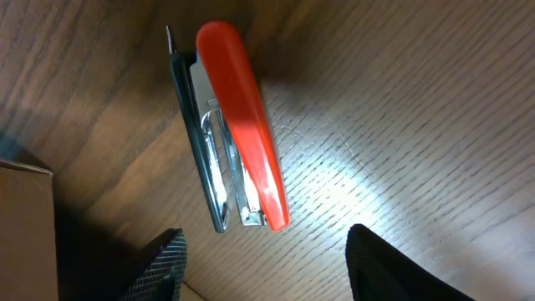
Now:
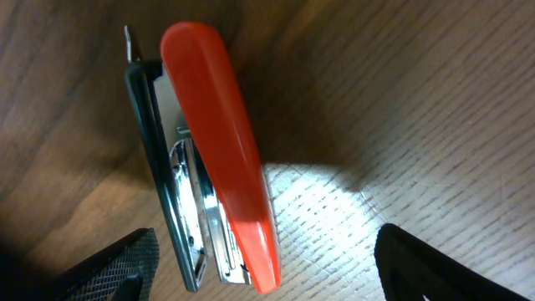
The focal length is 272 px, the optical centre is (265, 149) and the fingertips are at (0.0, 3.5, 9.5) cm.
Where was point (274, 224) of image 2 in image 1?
[282, 179]
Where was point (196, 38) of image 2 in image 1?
[221, 35]
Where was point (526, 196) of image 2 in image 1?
[479, 146]
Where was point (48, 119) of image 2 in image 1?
[101, 102]
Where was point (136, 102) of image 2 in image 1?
[178, 84]
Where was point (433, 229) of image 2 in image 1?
[408, 178]
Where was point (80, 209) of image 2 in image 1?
[126, 174]
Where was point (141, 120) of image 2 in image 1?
[181, 97]
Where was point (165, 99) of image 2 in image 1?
[199, 81]
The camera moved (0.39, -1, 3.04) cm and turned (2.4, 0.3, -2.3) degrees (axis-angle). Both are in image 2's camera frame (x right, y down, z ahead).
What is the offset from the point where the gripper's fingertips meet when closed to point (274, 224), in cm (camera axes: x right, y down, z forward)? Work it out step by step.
Match in image 1: (282, 179)
Lens distortion: small
Without the rotation = (282, 179) rotated by (-2.4, -0.3, 2.3) degrees = (279, 191)
Parallax in y = 191 - 224 = -33 px
Pixels from centre = 191 - 149 = 42 px
Depth = (focal length · move down - pixels from centre · move ahead) / parallax = (272 · (-1) - 42 · 3.04) / (-33) = (-272 - 127.68) / (-33) = -399.68 / (-33) = 12.1 cm
Right of the camera = (x - centre x) · depth / focal length = (274 - 265) · 12.1 / 272 = 0.4 cm
Down from the camera = (y - centre y) · depth / focal length = (224 - 149) · 12.1 / 272 = 3.3 cm
From the fingertips = (right, down, depth) - fingertips = (0.4, 3.3, 12.1) - (0.0, 3.5, 9.5) = (0.4, -0.2, 2.6) cm
Is that point where the fingertips would close? no
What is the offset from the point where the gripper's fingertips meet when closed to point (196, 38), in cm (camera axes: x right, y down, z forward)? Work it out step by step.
Match in image 1: (221, 35)
Lens distortion: small
Without the rotation = (221, 35) rotated by (-2.4, -0.3, 2.3) degrees = (225, 46)
Parallax in x = 225 - 196 = 29 px
Pixels from centre = 225 - 265 = -40 px
Depth = (focal length · move right - pixels from centre · move ahead) / parallax = (272 · 0.39 - (-40) · 3.04) / 29 = (106.08 - (-121.6)) / 29 = 227.68 / 29 = 7.9 cm
Right of the camera = (x - centre x) · depth / focal length = (196 - 265) · 7.9 / 272 = -2.0 cm
Down from the camera = (y - centre y) · depth / focal length = (38 - 149) · 7.9 / 272 = -3.2 cm
From the fingertips = (right, down, depth) - fingertips = (-2.0, -3.2, 7.9) - (0.0, 3.5, 9.5) = (-2.0, -6.7, -1.6) cm
Is that point where the fingertips would close? no
